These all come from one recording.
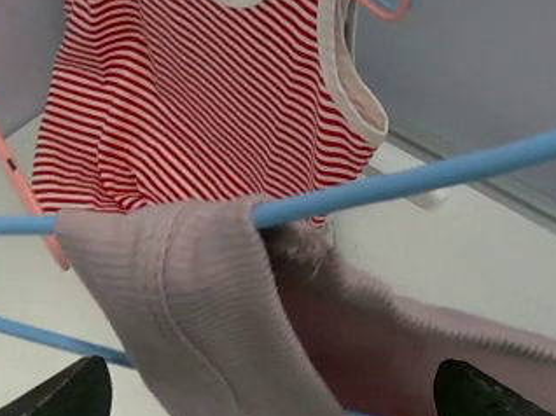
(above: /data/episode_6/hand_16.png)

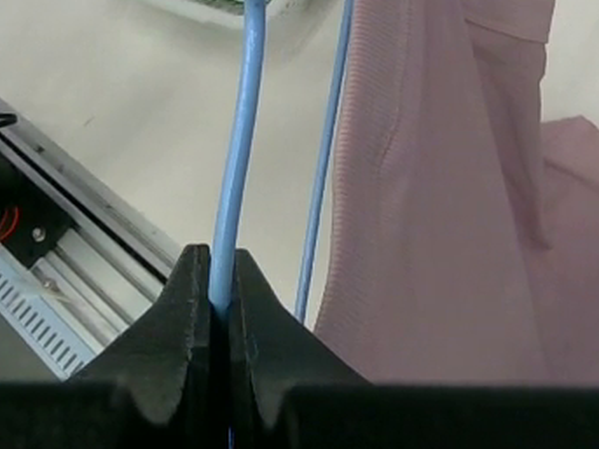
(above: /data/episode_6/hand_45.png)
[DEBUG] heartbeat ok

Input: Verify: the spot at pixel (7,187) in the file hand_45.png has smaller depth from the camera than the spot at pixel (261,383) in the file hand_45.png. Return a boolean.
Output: false
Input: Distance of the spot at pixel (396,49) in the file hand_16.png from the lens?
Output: ~0.781 m
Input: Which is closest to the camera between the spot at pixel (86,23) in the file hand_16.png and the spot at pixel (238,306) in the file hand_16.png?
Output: the spot at pixel (238,306) in the file hand_16.png
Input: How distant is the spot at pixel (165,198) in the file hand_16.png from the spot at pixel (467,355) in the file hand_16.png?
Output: ~0.545 m
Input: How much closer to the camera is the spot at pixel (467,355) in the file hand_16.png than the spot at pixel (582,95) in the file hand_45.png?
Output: 0.481 m
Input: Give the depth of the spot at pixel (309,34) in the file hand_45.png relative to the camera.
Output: ~0.722 m
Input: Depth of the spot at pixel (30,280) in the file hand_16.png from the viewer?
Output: ~0.658 m
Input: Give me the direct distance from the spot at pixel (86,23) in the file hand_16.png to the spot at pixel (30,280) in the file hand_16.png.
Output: ~0.252 m
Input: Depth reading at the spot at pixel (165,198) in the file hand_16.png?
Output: ~0.672 m
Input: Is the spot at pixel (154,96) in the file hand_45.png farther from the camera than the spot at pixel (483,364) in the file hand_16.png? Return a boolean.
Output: true
